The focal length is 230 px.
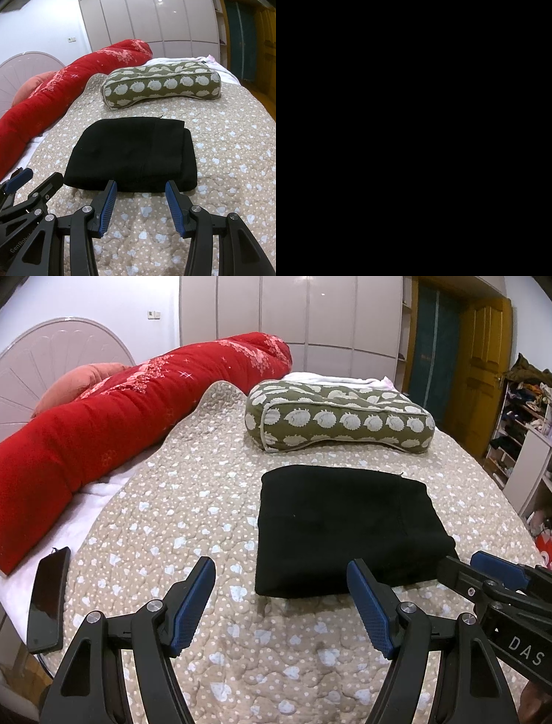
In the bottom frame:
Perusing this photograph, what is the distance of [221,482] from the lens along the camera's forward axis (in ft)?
1.141

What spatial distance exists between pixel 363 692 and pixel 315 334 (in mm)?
2218

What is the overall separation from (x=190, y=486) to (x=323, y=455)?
241 millimetres

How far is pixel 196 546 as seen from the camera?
0.805 ft

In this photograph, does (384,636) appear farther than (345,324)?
No

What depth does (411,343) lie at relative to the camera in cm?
186.9

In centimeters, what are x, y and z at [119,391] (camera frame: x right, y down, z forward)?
(-32.5, -22.7, 34.9)

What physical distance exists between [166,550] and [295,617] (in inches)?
6.46

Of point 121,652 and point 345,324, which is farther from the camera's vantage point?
point 345,324

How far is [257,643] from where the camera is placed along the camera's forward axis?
0.162m

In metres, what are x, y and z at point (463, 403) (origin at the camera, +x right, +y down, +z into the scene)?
(2.428, -1.281, 2.001)

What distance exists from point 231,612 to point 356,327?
2206 mm

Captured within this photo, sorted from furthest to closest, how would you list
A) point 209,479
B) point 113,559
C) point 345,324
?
1. point 345,324
2. point 209,479
3. point 113,559

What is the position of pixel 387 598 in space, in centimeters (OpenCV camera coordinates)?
(4.5, 3.9, 7.8)

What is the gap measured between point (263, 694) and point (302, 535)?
14.0cm

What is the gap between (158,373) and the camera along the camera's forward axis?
418mm

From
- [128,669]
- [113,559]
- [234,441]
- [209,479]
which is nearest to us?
[128,669]

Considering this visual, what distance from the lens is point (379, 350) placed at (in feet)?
5.174

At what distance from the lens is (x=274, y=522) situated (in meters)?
0.203

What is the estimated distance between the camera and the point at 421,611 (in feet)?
0.214

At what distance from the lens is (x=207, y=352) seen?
55.5 cm

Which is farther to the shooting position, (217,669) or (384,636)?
(217,669)

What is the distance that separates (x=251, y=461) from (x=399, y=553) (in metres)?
0.296
